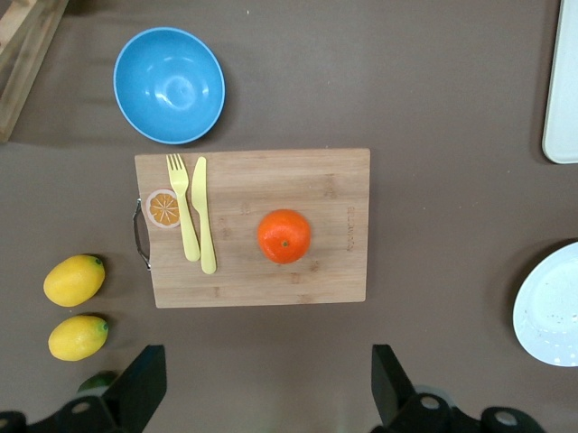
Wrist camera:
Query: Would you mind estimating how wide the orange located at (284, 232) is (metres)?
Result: 0.071 m.
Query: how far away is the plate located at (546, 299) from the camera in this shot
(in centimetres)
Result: 57.1 cm.
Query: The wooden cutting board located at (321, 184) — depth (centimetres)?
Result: 50.3 cm.
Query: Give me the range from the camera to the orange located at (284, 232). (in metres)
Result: 0.464 m.
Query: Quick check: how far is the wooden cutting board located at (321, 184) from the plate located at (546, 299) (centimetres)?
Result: 42.4 cm.
